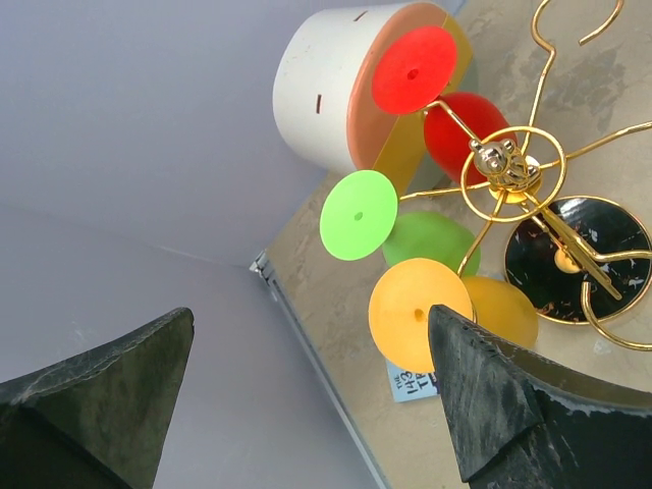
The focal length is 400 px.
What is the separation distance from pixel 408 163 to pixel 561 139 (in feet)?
0.685

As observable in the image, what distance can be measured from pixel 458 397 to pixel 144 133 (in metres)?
0.615

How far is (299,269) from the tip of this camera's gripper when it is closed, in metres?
0.635

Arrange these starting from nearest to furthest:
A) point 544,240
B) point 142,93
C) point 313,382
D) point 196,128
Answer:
point 544,240
point 142,93
point 196,128
point 313,382

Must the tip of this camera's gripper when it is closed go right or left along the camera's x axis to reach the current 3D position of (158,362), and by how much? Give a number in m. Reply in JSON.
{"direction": "left", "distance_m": 0.043}

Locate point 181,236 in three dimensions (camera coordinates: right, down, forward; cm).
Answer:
(-28.1, -2.1, 74.4)

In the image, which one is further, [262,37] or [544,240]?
[262,37]

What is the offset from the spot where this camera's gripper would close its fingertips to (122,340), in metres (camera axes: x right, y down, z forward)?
(-0.049, 0.000, -0.041)

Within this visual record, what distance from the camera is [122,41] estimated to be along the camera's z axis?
50.8 centimetres

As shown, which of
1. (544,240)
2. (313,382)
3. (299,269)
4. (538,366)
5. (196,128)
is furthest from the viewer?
(299,269)

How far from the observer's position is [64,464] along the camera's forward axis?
0.075 metres

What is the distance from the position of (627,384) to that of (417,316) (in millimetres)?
321

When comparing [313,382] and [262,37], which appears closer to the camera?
[262,37]

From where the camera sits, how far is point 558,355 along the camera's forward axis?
0.470 m

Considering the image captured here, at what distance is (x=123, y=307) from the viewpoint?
56.4cm

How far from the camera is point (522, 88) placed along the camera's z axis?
1.887ft

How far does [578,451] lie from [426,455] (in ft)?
1.804

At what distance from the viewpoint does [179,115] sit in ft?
1.972

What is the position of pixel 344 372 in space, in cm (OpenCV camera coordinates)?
(2.3, 20.6, 65.7)

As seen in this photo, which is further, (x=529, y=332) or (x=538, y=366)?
(x=529, y=332)

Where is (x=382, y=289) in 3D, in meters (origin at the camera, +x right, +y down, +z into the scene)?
(0.037, 0.030, 0.284)

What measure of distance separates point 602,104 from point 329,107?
35.3 cm

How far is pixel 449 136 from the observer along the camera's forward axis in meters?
0.373

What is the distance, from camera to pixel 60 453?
0.243ft

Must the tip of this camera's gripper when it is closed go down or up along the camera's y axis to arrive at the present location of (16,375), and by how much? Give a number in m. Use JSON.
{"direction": "down", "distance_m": 0.105}

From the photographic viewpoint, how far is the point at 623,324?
1.432ft

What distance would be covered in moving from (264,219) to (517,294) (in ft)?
1.869
